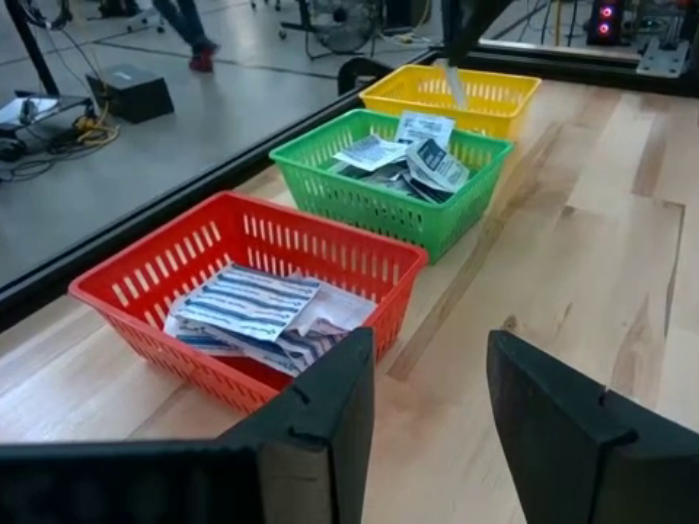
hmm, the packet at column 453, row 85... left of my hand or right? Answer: right
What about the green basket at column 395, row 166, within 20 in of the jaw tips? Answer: yes
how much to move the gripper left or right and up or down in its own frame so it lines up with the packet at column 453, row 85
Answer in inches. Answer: 2.0 to the right / 2.6 up
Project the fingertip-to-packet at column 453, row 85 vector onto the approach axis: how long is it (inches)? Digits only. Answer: 16.2
